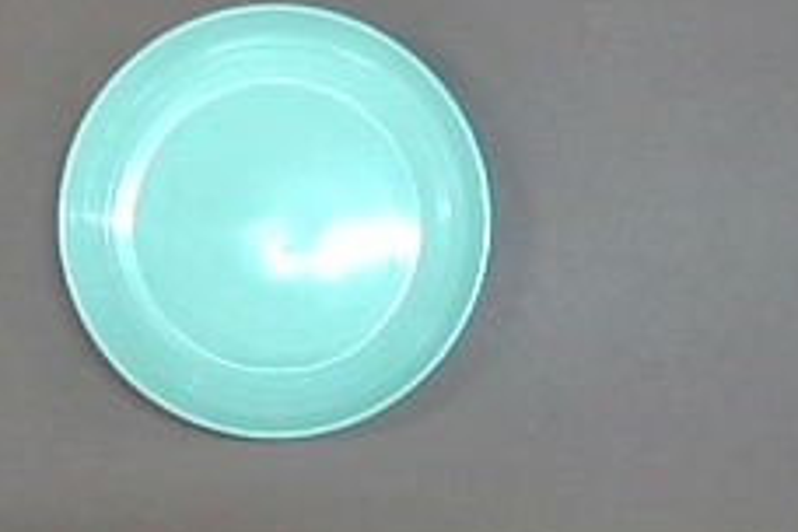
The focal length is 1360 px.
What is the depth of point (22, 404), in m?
0.648
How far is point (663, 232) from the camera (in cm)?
64.5
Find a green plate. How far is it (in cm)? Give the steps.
Position in the image: (274, 187)
Edge pixels: (61, 222), (488, 222)
Apparent size = 488 - 61 = 427 px
Physical size ≈ 19.6 cm
Distance from the camera = focal length × physical size / apparent size = 1360 × 19.6 / 427 = 62.4 cm
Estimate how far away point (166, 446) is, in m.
0.649
